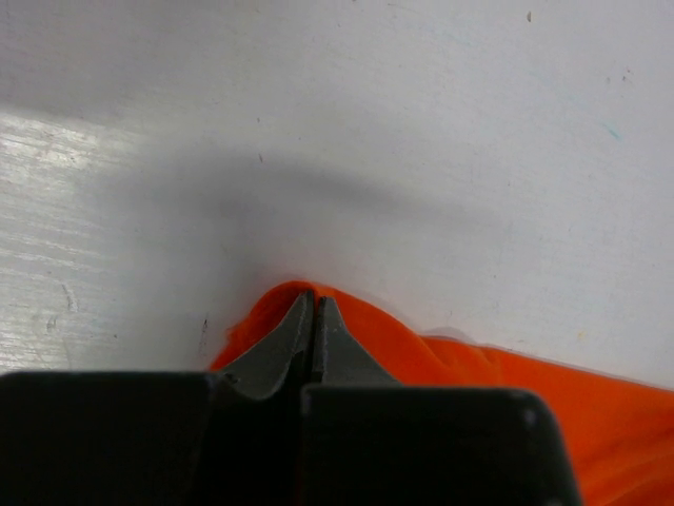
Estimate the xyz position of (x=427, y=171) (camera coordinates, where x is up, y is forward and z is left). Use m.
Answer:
(0.038, 0.187, -0.042)

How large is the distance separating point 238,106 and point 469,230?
0.121m

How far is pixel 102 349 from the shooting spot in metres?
0.141

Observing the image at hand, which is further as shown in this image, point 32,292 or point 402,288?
point 402,288

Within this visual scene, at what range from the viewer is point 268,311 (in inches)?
6.43

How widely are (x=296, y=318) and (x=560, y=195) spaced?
182 millimetres

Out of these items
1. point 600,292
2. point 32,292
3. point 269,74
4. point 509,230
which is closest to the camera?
point 32,292

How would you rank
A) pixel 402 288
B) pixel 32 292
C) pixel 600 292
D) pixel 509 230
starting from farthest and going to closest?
pixel 600 292 > pixel 509 230 > pixel 402 288 > pixel 32 292

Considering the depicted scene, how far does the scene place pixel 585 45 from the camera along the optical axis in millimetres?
218

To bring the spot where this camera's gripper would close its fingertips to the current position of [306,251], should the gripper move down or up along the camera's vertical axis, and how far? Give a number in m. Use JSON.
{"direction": "up", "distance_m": 0.019}

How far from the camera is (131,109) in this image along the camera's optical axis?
0.134 meters

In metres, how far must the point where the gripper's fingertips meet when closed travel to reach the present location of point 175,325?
0.053

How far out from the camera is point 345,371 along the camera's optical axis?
0.268 ft

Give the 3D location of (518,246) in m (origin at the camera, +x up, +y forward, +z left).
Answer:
(0.005, 0.218, -0.097)

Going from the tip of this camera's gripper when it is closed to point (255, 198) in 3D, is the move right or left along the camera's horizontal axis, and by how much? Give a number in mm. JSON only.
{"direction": "left", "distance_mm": 24}

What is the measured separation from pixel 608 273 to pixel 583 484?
14.3 cm

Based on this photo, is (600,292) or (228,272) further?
(600,292)

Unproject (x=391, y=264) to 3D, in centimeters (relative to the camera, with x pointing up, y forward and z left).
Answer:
(-0.4, 18.6, -2.5)

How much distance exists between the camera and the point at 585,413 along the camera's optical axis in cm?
26.2

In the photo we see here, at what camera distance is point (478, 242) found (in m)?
0.206

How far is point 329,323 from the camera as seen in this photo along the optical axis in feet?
0.373

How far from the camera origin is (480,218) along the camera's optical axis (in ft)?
0.671

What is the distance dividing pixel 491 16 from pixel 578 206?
0.115 meters

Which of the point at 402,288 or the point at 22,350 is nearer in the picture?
the point at 22,350

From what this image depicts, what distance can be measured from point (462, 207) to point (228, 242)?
0.113 m

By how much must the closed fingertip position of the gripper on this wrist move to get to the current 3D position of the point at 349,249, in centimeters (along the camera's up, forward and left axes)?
(2.0, 2.7, -1.2)

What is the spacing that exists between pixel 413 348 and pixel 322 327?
0.094 meters
